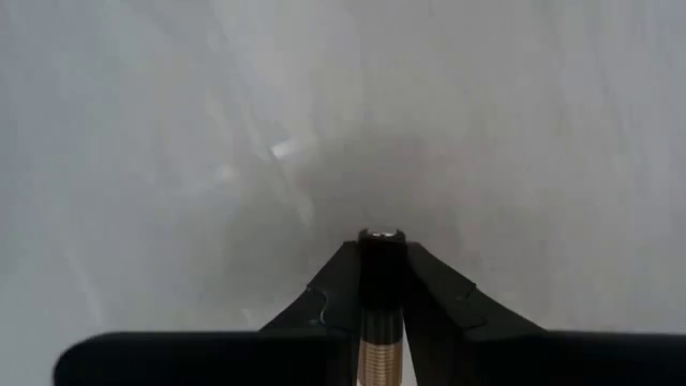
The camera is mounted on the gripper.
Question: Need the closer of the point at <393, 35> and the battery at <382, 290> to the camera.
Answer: battery at <382, 290>

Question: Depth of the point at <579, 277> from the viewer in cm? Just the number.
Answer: 11.2

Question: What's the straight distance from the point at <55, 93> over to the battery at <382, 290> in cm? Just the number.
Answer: 13.5

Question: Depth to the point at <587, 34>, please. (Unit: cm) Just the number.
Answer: 10.8

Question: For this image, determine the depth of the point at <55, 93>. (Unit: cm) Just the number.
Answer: 12.5

